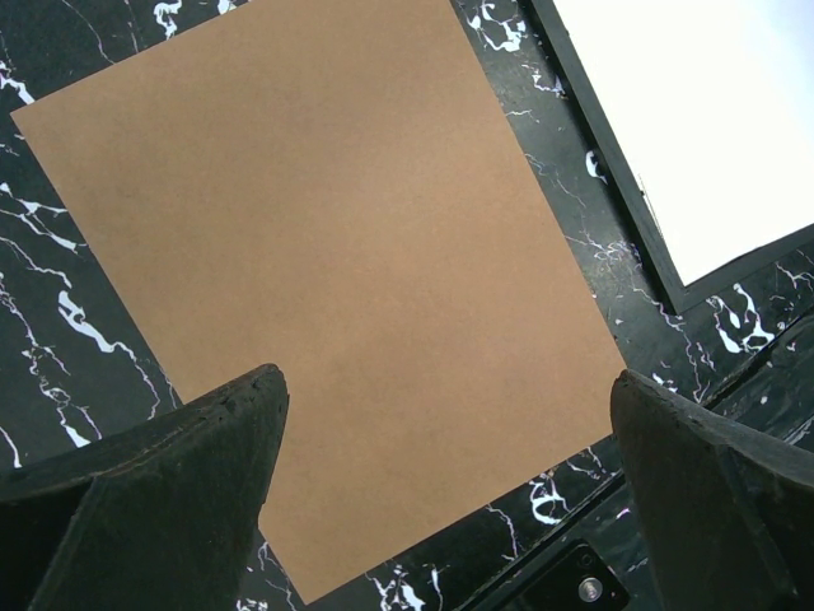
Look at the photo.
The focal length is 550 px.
With respect to the fingers, the white sheet at [796, 108] is located on the right.
Measured along the approach axis, the fingertips are short of the white sheet at [796, 108] by 32 cm.
To be level with the brown board at [284, 162], the gripper must still advance 25 cm.
In the left-right direction, the brown board at [284, 162] is displaced from the claw by 12 cm to the left.
